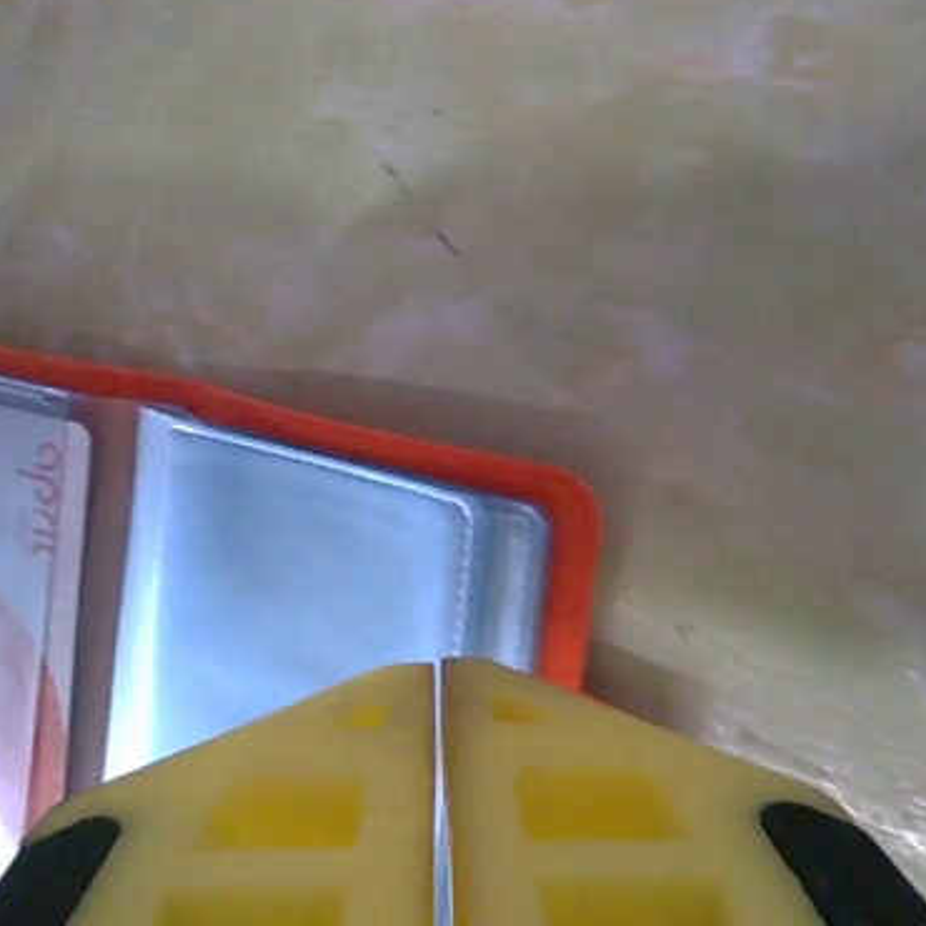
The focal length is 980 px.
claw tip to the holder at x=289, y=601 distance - 0.06 m.
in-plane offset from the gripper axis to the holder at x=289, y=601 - Left: 0.02 m and down: 0.03 m.
